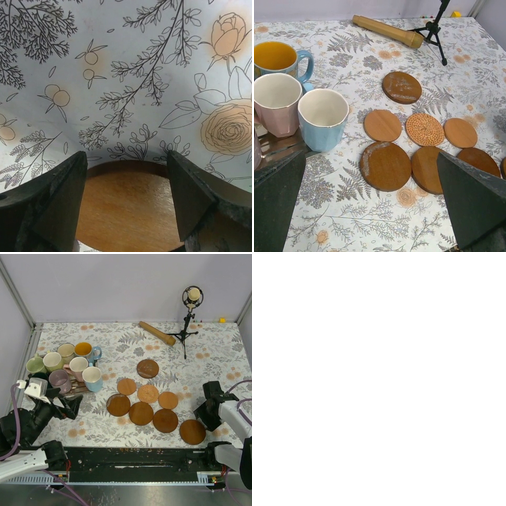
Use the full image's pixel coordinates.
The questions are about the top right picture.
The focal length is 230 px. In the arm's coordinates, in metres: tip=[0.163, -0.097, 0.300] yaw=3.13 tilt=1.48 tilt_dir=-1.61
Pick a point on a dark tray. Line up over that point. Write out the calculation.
Dark tray: pixel (278, 144)
Going straight down, the gripper lands at: (335, 233)
Offset right in the image ≈ -0.129 m
Offset up in the image ≈ 0.160 m
Image right, in the arm's axes = (cos(yaw), sin(yaw)) = (cos(3.13), sin(3.13)) = (-1.000, 0.012)
Image up, in the arm's axes = (-sin(yaw), cos(yaw)) = (-0.012, -1.000)
Move = offset right × image right + offset up × image up = -0.129 × (-1.000, 0.012) + 0.160 × (-0.012, -1.000) = (0.127, -0.162) m
Target = tip + move = (0.163, -0.097) + (0.127, -0.162) = (0.290, -0.259) m
Distance to move = √(0.127² + (-0.162)²) = 0.206 m
Lined up already (within 0.02 m)? 0.206 ≥ 0.02, so no
